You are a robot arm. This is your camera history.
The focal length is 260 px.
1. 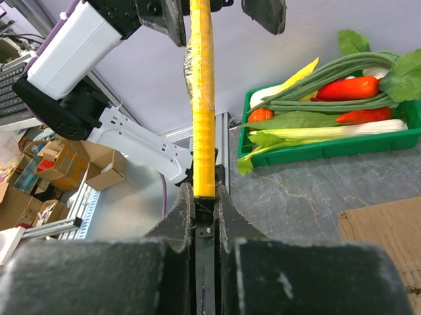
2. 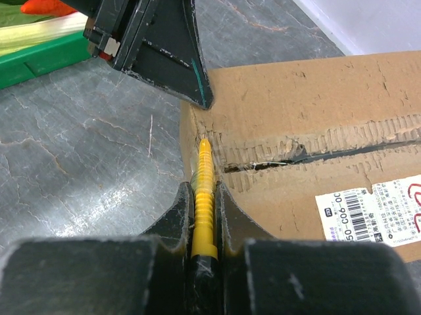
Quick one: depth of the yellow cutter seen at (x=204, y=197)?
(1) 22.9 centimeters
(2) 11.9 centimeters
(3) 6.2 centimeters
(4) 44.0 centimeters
(2) 11.9 centimeters
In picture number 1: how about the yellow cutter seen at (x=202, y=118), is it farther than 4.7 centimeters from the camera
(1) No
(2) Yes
(2) Yes
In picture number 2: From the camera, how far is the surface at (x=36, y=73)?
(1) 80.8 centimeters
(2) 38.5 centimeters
(2) 38.5 centimeters
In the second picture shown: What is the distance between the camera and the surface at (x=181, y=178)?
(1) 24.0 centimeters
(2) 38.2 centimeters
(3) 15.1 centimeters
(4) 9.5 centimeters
(2) 38.2 centimeters
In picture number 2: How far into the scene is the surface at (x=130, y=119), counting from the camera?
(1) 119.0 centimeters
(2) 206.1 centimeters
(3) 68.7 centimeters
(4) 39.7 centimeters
(4) 39.7 centimeters
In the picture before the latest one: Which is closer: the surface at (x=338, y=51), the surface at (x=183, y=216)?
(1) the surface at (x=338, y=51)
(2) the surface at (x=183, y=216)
(2) the surface at (x=183, y=216)
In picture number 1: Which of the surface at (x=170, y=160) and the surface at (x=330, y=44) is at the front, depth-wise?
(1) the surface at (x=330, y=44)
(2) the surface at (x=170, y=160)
(2) the surface at (x=170, y=160)
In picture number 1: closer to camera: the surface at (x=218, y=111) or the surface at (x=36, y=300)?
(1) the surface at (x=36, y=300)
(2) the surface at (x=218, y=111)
(1) the surface at (x=36, y=300)
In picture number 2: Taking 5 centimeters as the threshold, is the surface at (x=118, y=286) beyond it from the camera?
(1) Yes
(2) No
(2) No
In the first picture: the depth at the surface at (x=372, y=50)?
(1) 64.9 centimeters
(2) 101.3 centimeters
(1) 64.9 centimeters
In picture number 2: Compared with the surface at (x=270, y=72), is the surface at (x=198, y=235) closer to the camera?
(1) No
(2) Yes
(2) Yes
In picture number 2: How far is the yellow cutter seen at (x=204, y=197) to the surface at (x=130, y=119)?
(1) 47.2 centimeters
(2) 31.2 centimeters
(2) 31.2 centimeters
